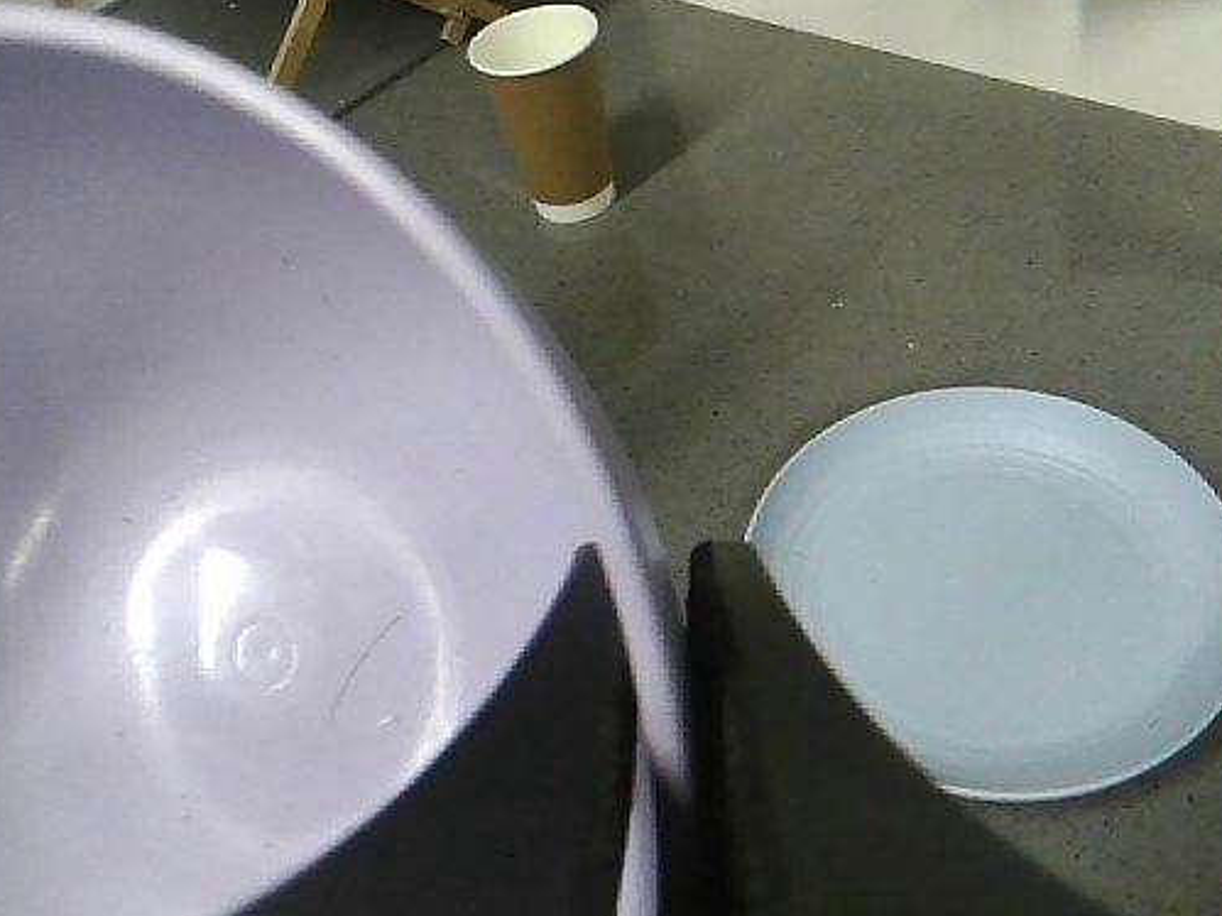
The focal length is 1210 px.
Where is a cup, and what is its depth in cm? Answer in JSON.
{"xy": [537, 67], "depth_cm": 82.8}
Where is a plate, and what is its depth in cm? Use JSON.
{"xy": [1022, 581], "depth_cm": 55.8}
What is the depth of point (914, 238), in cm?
77.4
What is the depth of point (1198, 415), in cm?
62.5
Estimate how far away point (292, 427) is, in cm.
16.2
